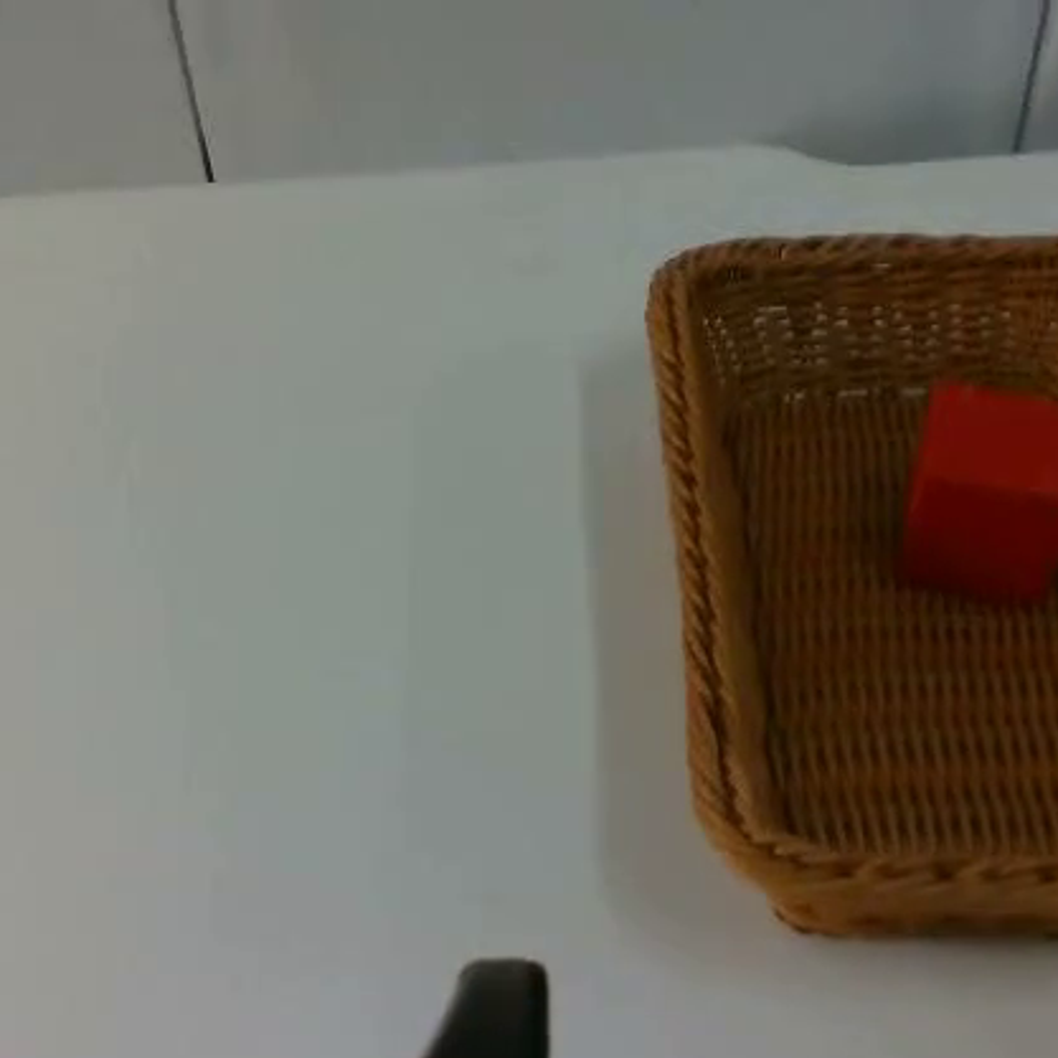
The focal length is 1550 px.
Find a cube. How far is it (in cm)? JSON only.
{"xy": [993, 490], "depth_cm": 49.6}
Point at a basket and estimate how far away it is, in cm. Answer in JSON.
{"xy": [696, 640], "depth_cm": 45.4}
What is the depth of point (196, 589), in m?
0.559
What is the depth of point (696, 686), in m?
0.442
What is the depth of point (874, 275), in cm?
58.8
